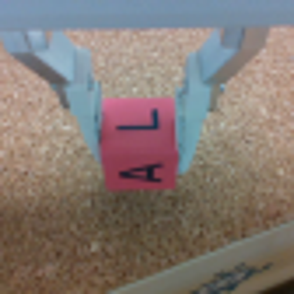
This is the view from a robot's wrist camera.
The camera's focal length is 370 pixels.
Query: The pink block at x=148, y=141 — how wide is it in reality?
Result: 3 cm
Query: depth from camera for the pink block at x=148, y=141
Result: 17 cm
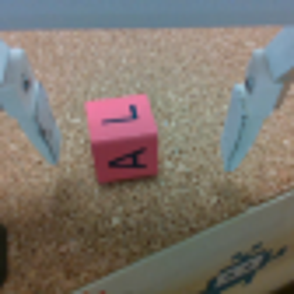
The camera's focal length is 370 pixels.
Query: depth from camera for the pink block at x=124, y=131
Result: 19 cm
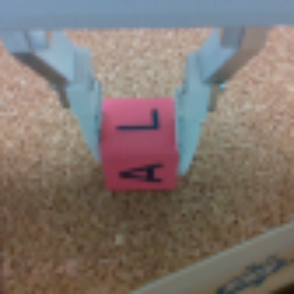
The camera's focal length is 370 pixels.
Query: depth from camera for the pink block at x=138, y=152
Result: 17 cm
